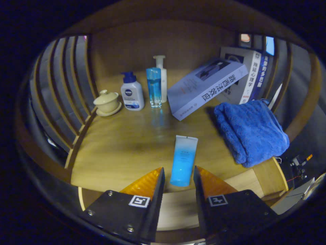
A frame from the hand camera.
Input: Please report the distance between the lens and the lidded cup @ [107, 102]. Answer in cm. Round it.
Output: ~30 cm
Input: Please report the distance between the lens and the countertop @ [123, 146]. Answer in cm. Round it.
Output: ~24 cm
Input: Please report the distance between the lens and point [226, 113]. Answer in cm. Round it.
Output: ~22 cm
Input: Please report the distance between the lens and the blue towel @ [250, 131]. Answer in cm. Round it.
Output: ~17 cm
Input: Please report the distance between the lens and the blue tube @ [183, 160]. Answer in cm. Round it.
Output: ~18 cm
